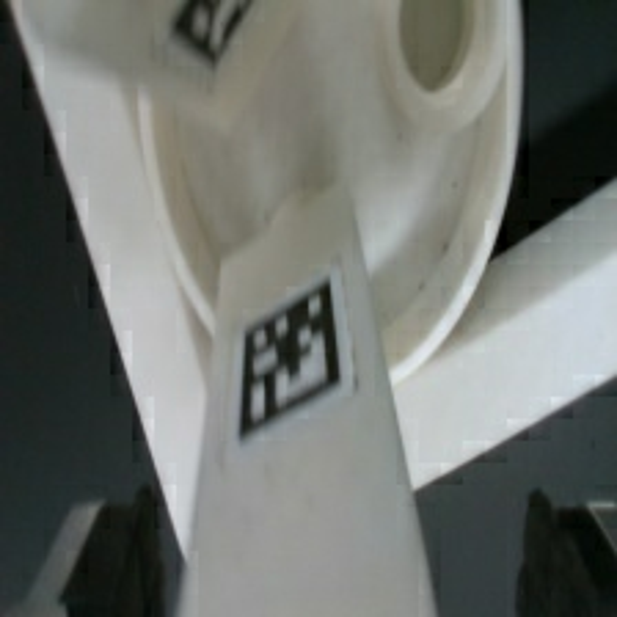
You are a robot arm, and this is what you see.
1. How much distance separates the camera from the white rail at (538, 290)?
127 millimeters.
2. How far into the scene is the surface at (535, 340), counting from the camera?
126 millimeters.
3. Determine the distance from the white rail at (538, 290) to the surface at (75, 246).
150 millimeters.
4. Work out how far the surface at (505, 323) is from the camera's viewpoint.
125 millimeters.
